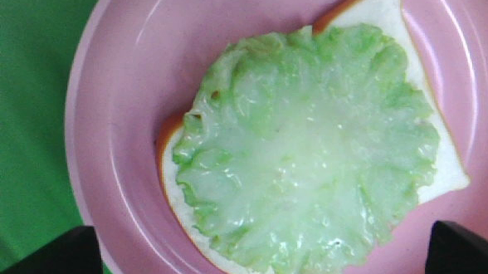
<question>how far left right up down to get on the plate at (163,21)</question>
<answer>left 0.040 metres and up 0.060 metres</answer>
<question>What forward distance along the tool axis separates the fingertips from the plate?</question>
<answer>0.075 metres</answer>
